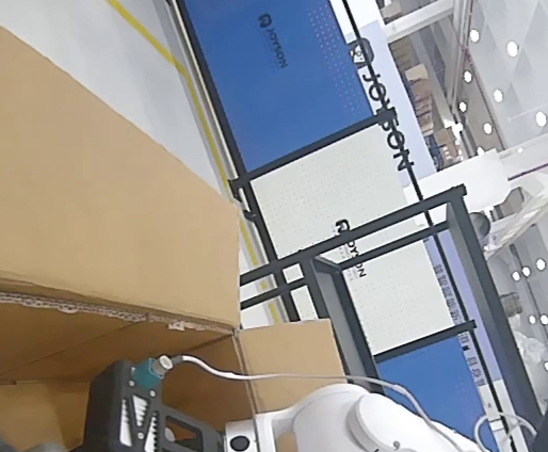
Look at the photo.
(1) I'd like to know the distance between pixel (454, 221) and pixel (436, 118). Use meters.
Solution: approximately 5.25 m
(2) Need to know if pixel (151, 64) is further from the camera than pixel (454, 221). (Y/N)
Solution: Y
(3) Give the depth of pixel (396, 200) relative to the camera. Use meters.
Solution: approximately 3.13 m
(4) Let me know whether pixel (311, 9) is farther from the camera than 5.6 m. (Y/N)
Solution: N
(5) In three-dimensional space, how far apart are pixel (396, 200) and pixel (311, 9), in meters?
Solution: approximately 1.29 m
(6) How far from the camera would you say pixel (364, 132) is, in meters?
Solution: approximately 3.26 m
